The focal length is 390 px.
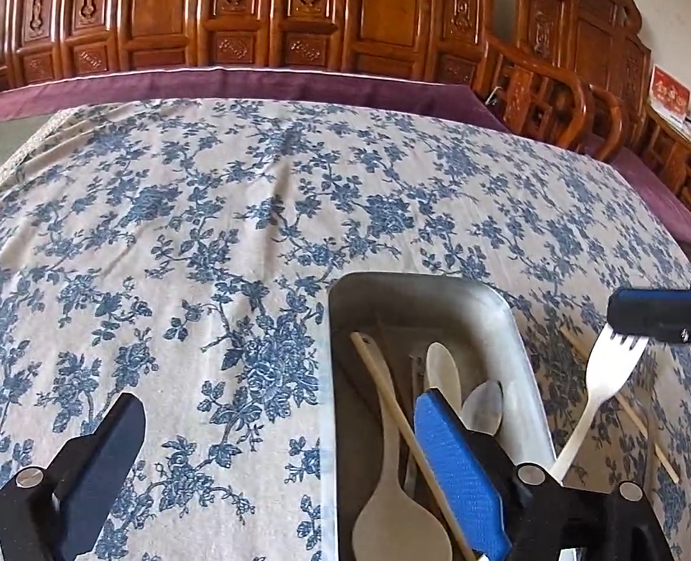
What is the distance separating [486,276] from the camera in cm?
34.5

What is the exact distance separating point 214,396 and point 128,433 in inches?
5.30

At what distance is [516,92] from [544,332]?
88.3 cm

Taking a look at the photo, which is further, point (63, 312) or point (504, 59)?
point (504, 59)

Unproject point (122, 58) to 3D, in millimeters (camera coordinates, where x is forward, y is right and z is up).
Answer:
(954, -671, 723)

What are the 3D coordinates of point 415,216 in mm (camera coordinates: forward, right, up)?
(386, 71, 63)

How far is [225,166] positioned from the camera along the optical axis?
1.317 feet

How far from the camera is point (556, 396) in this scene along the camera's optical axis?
26.6 centimetres

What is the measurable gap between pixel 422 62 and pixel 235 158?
0.954 meters

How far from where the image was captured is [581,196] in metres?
0.521

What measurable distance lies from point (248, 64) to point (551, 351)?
113.5 cm

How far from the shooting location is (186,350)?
240mm

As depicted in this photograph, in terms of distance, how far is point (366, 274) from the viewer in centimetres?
24.1

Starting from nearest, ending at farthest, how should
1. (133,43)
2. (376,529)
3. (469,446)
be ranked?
(469,446)
(376,529)
(133,43)

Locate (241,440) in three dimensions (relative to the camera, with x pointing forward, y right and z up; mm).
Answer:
(206, -58, -92)

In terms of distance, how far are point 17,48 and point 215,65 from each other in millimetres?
765

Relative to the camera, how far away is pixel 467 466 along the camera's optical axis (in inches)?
3.36

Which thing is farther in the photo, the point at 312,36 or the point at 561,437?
the point at 312,36

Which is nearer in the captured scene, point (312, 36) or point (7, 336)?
point (7, 336)

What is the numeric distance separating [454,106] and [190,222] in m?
0.894

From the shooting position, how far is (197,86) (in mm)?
859

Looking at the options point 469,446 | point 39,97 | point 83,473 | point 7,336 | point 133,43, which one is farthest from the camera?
point 133,43

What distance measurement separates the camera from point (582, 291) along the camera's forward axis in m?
0.360
